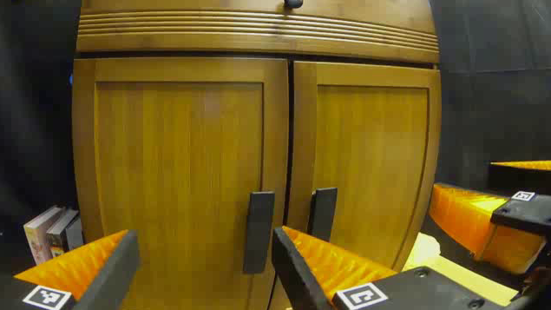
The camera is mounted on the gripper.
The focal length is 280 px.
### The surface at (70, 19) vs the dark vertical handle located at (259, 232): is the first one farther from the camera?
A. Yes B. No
A

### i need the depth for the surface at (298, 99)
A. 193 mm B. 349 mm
B

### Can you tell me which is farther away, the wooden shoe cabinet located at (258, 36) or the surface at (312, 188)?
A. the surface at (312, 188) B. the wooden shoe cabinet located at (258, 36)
A

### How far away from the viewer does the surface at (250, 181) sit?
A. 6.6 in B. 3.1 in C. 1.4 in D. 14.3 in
D

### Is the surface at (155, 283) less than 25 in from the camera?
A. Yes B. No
A

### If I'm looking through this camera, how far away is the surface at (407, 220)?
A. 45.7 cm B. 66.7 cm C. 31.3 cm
A

